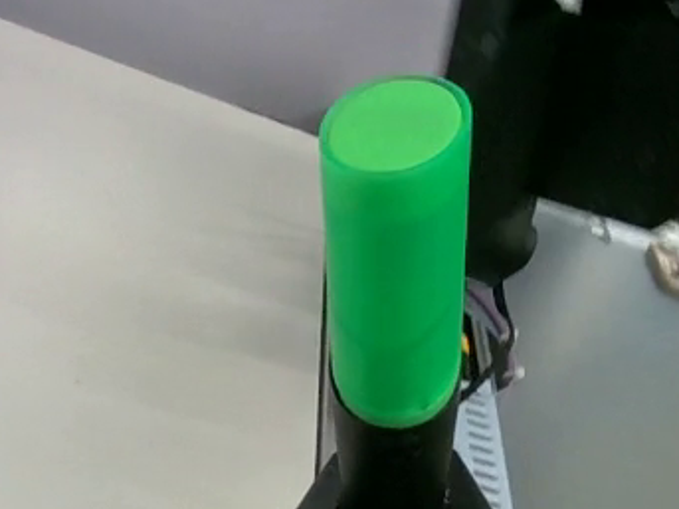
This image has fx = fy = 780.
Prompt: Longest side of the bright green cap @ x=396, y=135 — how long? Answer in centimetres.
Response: 4.0

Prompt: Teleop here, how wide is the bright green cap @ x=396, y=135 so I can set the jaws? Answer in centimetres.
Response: 1.5

